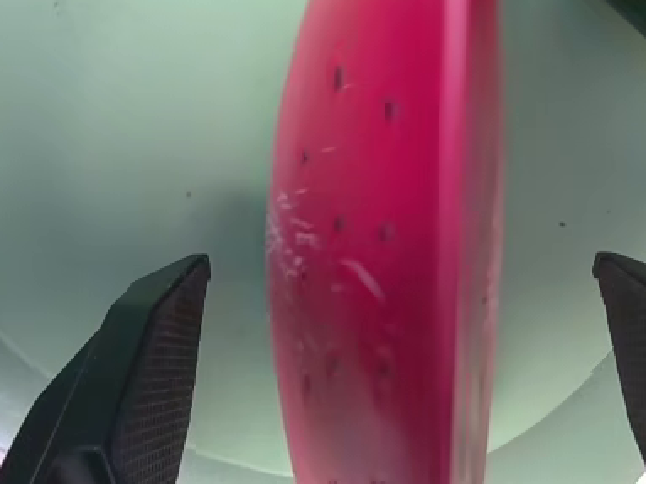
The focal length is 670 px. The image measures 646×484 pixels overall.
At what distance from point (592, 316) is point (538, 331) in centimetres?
1.4

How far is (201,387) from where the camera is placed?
0.469ft

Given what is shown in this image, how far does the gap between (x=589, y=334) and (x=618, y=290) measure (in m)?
0.040

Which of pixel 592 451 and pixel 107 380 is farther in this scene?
pixel 592 451

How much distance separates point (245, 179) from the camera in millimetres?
134

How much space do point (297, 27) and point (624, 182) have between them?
0.081 meters

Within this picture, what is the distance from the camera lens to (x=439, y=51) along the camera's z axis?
3.29 inches

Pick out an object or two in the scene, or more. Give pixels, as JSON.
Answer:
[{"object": "red watermelon wedge", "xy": [383, 240]}]

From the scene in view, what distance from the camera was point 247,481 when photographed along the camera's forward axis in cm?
14.9

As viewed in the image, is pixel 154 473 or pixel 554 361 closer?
pixel 154 473

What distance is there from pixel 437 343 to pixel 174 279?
0.152ft

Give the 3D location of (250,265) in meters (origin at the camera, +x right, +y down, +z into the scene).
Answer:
(-0.015, 0.005, 0.138)

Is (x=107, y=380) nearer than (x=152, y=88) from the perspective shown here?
Yes

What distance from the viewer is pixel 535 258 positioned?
0.147m

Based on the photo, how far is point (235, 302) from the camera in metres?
0.140

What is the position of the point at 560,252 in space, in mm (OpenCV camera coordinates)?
(54, 2, 148)

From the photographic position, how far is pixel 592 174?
0.147m

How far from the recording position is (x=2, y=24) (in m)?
0.122
